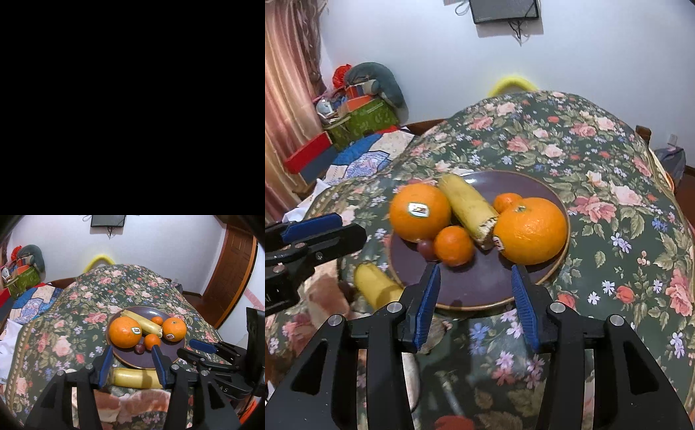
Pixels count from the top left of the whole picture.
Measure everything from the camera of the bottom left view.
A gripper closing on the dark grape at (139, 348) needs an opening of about 21 mm.
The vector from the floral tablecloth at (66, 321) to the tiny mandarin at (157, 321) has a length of 232 mm.
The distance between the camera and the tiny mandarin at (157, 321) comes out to 251 mm.
